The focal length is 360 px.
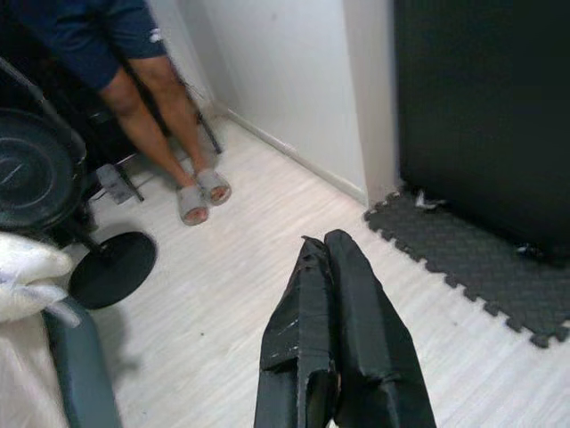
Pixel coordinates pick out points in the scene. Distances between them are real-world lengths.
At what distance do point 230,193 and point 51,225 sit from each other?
56.0 cm

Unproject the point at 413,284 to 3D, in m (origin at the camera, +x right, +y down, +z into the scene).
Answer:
(0.304, 0.174, 0.885)

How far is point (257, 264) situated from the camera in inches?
41.39

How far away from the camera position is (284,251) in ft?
3.475

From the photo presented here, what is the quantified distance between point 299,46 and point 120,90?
0.542 metres

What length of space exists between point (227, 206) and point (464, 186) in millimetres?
752

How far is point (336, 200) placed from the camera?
1.159 m

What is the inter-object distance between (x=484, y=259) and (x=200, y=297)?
74.5 centimetres

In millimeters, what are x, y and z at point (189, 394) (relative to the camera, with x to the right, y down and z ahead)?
(-229, 419, 837)

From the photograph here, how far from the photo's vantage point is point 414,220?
1005 millimetres

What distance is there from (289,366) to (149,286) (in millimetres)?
1134

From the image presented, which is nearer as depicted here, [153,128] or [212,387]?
[212,387]

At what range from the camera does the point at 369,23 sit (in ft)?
2.513

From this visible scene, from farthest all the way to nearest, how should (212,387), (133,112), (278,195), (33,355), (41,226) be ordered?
1. (278,195)
2. (133,112)
3. (41,226)
4. (212,387)
5. (33,355)

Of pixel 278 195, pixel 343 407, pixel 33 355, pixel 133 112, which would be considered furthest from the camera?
pixel 278 195

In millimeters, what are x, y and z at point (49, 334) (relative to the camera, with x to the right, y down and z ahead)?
(-505, 257, 765)

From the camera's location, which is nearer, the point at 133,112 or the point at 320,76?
the point at 320,76

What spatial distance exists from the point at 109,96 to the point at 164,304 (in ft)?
2.030

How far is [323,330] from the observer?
0.065m

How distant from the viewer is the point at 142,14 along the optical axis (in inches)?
40.75

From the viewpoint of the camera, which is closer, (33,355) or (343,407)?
(343,407)

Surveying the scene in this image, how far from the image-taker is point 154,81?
1.112 meters

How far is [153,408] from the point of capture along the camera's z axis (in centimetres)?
83.7
